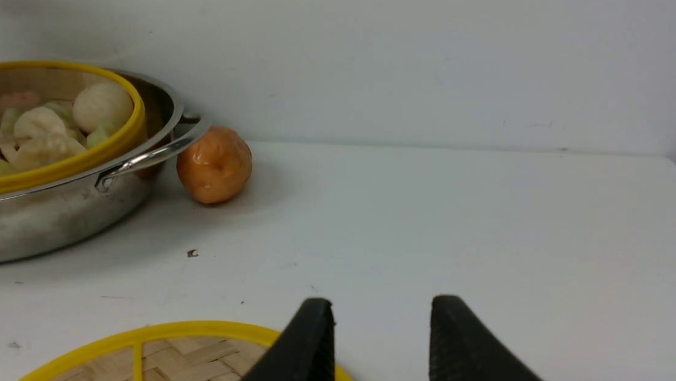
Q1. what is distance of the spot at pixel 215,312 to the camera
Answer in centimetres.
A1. Approximately 37.5 cm.

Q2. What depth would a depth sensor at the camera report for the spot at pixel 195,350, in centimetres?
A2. Approximately 33.5 cm.

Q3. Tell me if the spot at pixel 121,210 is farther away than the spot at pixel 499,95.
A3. No.

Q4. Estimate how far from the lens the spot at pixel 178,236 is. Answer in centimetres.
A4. Approximately 45.3 cm.

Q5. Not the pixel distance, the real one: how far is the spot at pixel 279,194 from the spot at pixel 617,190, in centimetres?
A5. Approximately 31.8 cm.

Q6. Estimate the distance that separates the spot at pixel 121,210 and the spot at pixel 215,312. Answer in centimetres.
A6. Approximately 14.7 cm.

